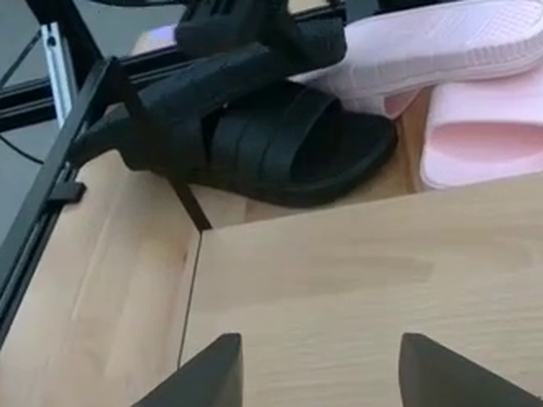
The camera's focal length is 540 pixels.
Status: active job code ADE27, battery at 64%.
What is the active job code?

The active job code is ADE27.

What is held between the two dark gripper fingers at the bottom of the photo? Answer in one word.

Nothing

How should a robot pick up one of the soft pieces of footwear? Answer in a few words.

Grip the strap gently

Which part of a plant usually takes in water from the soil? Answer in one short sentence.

The roots usually take in water from the soil.

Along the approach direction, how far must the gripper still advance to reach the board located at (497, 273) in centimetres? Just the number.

16.9

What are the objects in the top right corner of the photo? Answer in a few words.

Pale pink slide sandals

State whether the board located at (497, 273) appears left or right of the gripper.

right

